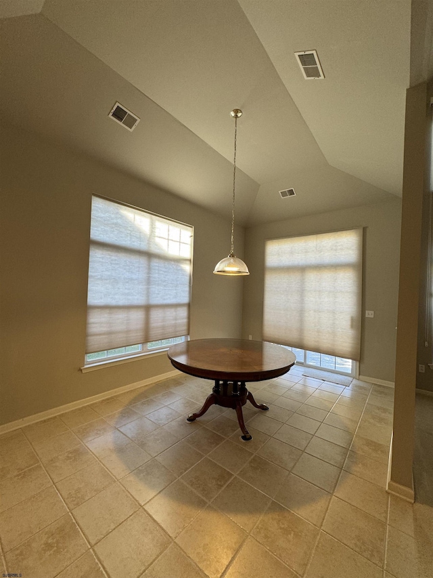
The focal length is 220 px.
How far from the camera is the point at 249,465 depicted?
190 cm

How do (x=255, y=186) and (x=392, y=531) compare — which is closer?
(x=392, y=531)

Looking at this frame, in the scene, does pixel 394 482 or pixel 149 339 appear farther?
pixel 149 339

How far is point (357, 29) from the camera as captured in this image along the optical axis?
1.53 metres

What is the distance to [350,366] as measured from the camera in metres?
4.07

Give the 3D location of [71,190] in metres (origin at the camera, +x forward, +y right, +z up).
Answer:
(2.68, -1.73, 1.18)

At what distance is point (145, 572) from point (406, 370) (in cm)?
204

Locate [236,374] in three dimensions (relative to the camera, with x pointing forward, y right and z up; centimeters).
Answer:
(187, 17, -71)

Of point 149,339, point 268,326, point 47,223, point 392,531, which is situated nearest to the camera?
point 392,531

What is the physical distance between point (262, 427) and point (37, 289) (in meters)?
2.87

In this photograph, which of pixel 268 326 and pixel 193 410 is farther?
pixel 268 326

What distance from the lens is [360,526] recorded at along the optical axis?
1.41 m

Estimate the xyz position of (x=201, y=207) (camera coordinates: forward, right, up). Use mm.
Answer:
(4375, -283, 1579)

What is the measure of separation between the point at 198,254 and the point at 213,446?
307 centimetres

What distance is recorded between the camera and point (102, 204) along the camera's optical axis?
2.99 meters

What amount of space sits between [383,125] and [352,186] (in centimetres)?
156

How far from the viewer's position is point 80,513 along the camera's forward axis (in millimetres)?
1451

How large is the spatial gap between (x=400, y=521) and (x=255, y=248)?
4.60 metres

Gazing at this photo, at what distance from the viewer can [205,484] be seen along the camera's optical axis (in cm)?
171

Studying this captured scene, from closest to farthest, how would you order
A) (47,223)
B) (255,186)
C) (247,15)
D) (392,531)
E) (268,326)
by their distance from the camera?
(392,531) < (247,15) < (47,223) < (255,186) < (268,326)

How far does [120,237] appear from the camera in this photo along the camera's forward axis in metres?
3.17

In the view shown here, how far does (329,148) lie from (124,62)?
8.25ft

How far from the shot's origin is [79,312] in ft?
9.11
